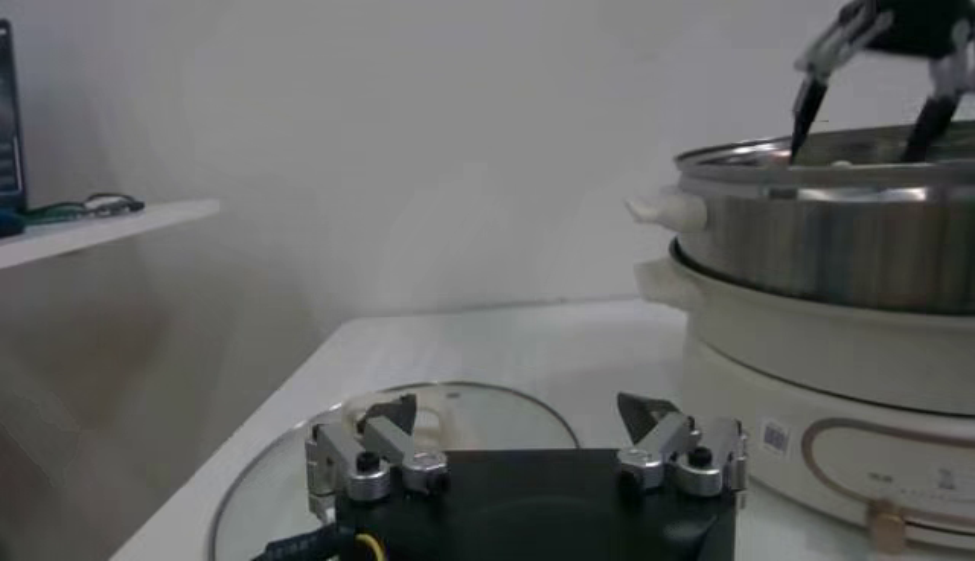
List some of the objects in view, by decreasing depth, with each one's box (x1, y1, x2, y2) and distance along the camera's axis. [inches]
1. white shelf: [0, 200, 219, 268]; 16.8 in
2. white electric cooker: [629, 128, 975, 553]; 10.5 in

